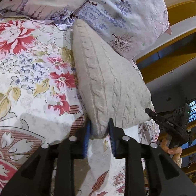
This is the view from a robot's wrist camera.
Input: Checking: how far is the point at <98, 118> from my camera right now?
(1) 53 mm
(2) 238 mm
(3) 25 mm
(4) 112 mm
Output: (4)
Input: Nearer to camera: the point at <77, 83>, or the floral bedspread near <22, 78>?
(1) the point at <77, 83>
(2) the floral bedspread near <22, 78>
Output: (2)
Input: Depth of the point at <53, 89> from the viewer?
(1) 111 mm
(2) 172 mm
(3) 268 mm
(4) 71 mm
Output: (1)
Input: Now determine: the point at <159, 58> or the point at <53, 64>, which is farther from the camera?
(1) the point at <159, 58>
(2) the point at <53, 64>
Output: (1)
